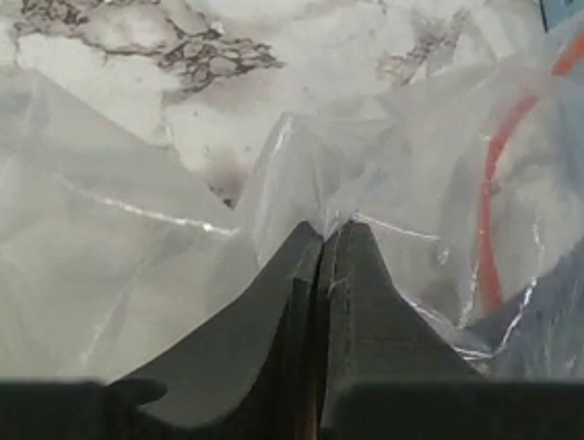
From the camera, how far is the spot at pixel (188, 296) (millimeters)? 281
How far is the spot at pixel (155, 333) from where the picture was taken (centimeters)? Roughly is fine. 27
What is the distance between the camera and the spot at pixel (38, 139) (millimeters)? 261
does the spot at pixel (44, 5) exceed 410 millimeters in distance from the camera nope
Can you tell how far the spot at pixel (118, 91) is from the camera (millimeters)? 287
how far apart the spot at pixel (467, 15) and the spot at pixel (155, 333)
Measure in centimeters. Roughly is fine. 33
